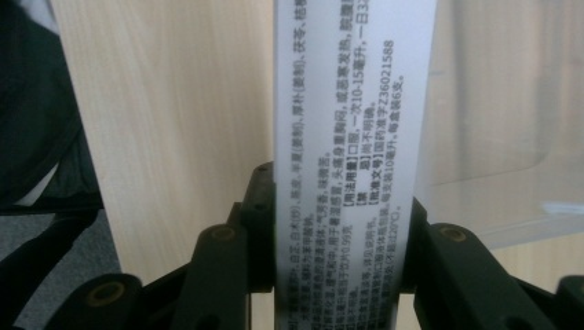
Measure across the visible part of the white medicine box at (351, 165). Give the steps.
True span: about 3.1 cm
Opposite edges: (274, 165), (416, 165)
Apparent span = 416 - 274 = 142 px
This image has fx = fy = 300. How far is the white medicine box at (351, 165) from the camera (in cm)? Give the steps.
Distance = focal length * true span / apparent span = 300 * 3.1 / 142 = 6.5 cm
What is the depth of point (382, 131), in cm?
6.3
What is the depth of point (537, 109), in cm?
26.6
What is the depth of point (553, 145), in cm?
27.5
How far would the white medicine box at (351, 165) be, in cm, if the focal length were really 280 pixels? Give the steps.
Distance = focal length * true span / apparent span = 280 * 3.1 / 142 = 6.1 cm
